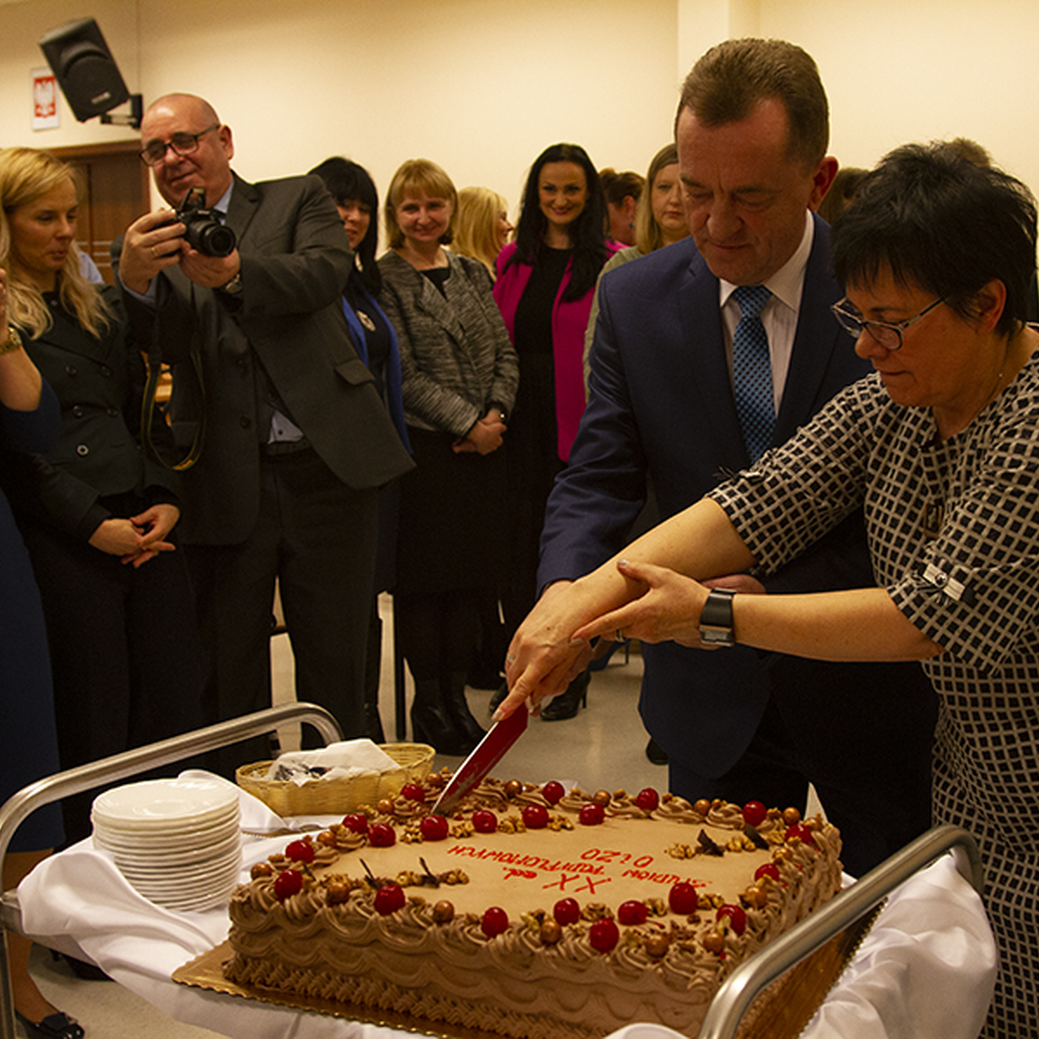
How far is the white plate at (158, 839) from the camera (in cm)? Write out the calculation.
Endpoints: (94, 842), (241, 837)
Real size ≈ 16.4 cm
Size in the image = sqrt((241 - 94)^2 + (842 - 837)^2) = 147 px
Focal length ≈ 1300 px
Distance from the camera = focal length * real size / size in the image = 1300 * 16.4 / 147 = 145.0 cm
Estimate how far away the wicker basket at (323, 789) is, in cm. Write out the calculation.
Endpoints: (236, 783), (434, 754)
Real size ≈ 27.3 cm
Size in the image = sqrt((434 - 236)^2 + (783 - 754)^2) = 200 px
Distance from the camera = focal length * real size / size in the image = 1300 * 27.3 / 200 = 177.4 cm
